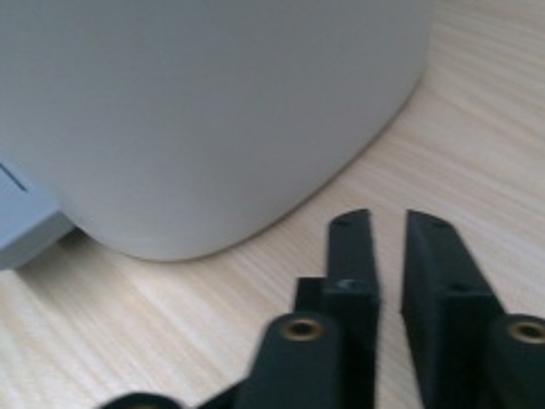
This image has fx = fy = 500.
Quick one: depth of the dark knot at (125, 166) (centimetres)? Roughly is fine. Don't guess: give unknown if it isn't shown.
unknown
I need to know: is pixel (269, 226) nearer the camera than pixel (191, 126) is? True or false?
False.
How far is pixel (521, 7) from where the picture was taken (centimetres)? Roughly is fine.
24
